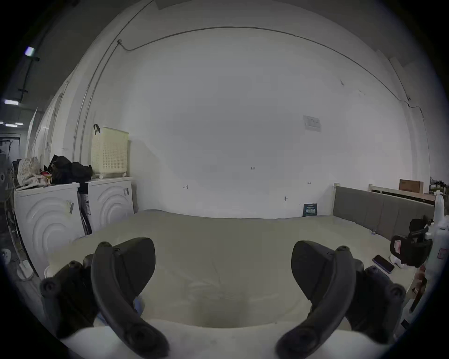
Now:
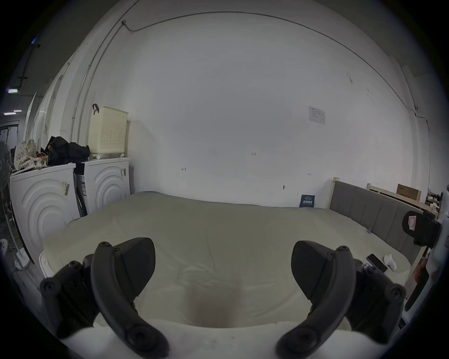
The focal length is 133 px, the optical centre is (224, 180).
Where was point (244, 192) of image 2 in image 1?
[246, 206]
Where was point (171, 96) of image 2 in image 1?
[170, 116]
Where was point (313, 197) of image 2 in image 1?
[315, 205]
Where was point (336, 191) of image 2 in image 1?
[338, 197]
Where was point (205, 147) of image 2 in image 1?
[206, 164]
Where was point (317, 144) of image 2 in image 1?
[315, 152]
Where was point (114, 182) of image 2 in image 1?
[117, 201]
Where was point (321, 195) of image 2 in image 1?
[323, 203]
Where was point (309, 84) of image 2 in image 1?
[302, 94]
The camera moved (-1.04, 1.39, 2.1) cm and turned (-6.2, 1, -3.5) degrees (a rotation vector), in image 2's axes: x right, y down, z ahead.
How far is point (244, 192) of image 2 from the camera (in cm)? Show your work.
Match in image 1: (246, 206)
Lens distortion: small
Corrected for the turn = (246, 206) rotated by (6.2, -1, 3.5) degrees = (242, 192)
Shift in x = 242 − 244 = -2 px, too small to triangulate
Depth by eye ≈ 123.6 cm
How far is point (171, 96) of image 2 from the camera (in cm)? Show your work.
Match in image 1: (170, 116)
Lens distortion: too large to triangulate
Depth by eye ≈ 110.3 cm
